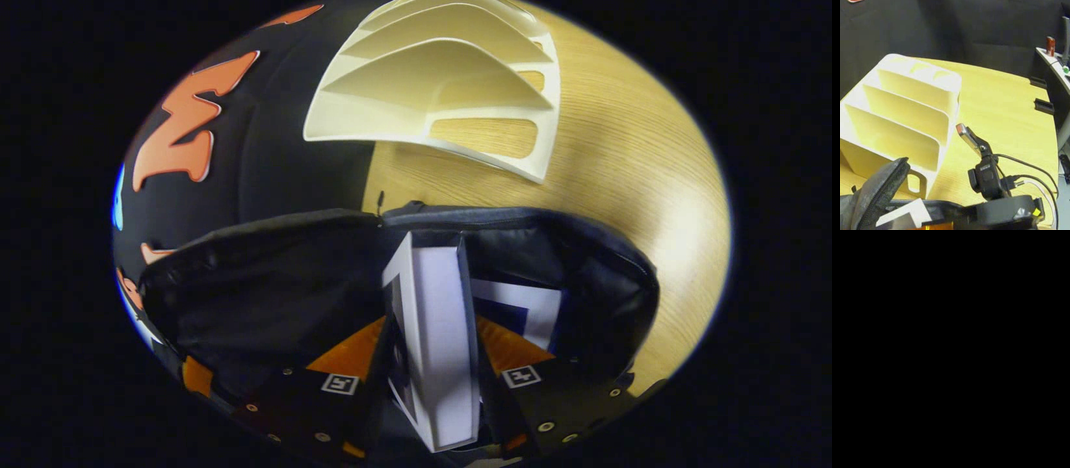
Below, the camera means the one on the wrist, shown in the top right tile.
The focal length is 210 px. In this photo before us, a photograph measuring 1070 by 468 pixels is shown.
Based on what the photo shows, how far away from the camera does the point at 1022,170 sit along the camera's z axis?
1.803 feet

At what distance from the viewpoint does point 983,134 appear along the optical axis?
0.631 metres

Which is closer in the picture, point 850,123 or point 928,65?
point 850,123

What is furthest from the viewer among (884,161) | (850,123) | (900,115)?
(900,115)

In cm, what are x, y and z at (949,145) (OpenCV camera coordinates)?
(-1.6, 9.4, 57.9)

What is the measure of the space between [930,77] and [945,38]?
729 mm

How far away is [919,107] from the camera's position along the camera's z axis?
19.14 inches

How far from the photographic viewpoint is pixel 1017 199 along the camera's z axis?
21.0cm

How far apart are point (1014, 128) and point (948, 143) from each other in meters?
0.250

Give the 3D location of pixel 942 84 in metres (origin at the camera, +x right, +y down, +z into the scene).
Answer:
(-0.032, -0.097, 0.587)

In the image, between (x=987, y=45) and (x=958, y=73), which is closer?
(x=958, y=73)

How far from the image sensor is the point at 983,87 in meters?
0.827

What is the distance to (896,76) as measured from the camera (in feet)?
1.815

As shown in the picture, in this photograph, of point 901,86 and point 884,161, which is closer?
point 884,161

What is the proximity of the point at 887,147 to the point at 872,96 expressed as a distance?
0.154 meters

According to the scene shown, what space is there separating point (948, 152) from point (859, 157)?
252mm

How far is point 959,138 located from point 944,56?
0.856m

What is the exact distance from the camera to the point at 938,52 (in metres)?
1.295

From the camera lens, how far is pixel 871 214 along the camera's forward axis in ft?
0.398

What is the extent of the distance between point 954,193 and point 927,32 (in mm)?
1062

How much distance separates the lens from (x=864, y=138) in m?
0.481

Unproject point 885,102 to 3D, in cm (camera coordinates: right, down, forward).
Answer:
(-17.4, -3.6, 49.8)

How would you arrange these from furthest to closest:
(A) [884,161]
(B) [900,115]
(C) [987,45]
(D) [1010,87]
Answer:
1. (C) [987,45]
2. (D) [1010,87]
3. (B) [900,115]
4. (A) [884,161]
